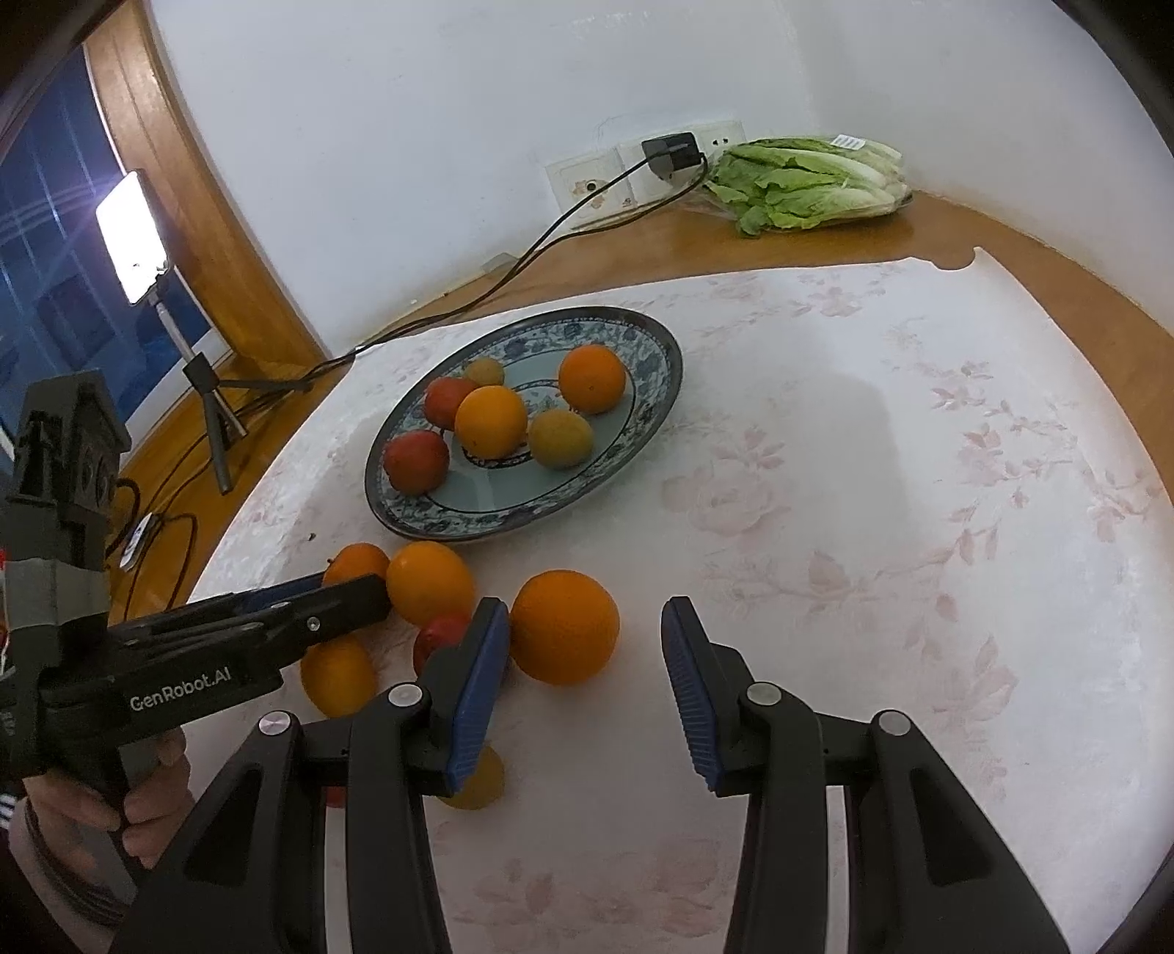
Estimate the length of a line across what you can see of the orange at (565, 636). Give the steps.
Physical size ≈ 3.3 cm
Opposite edges: (565, 570), (565, 684)
Size in pixels = 684 - 570 = 114 px
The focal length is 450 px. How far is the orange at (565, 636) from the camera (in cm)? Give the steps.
Distance from the camera = focal length · physical size / size in pixels = 450 · 3.3 / 114 = 13.0 cm
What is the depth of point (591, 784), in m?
0.11
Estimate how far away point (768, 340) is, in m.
0.22
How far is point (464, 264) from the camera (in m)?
0.47
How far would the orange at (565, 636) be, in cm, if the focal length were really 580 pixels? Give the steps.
Distance from the camera = focal length · physical size / size in pixels = 580 · 3.3 / 114 = 16.8 cm
